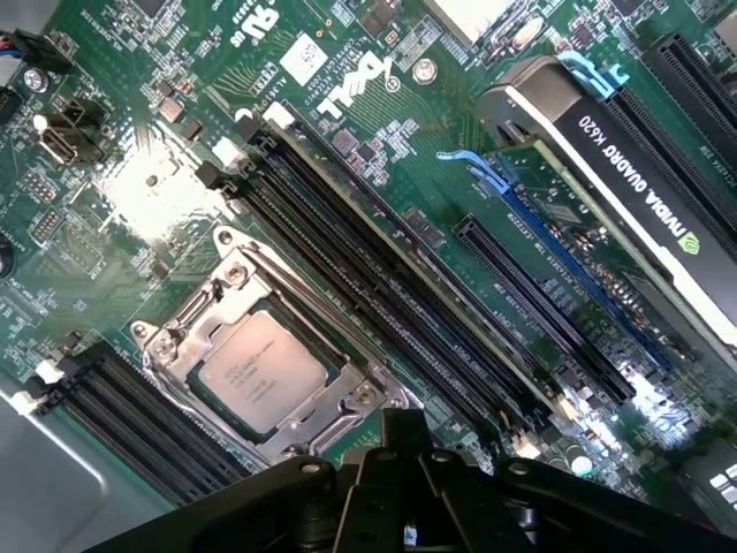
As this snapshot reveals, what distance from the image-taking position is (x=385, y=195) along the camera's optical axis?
0.17 m

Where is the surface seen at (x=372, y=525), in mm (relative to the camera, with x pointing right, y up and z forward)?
(1, -41, 76)

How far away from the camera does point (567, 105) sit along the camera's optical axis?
8.9cm

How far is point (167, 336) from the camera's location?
0.597 feet

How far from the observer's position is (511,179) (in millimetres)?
135

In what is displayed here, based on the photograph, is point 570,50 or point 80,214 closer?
point 570,50

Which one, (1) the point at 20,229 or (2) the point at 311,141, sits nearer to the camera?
(2) the point at 311,141

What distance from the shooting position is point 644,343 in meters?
0.16

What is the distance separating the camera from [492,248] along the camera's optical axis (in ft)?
0.51

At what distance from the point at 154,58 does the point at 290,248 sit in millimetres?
83

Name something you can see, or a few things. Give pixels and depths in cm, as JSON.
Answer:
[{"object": "cpu", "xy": [263, 370], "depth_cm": 17.9}, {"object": "green motherboard", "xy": [347, 103], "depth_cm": 15.8}, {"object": "graphics card", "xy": [645, 195], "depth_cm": 9.1}]

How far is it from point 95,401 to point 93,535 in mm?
53

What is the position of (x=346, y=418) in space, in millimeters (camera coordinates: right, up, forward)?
(-9, -55, 183)

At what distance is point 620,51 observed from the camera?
0.15 m

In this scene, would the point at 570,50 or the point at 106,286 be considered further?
the point at 106,286

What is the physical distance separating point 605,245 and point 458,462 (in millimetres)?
60

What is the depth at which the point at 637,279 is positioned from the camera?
10.3 centimetres

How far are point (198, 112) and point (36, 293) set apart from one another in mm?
106
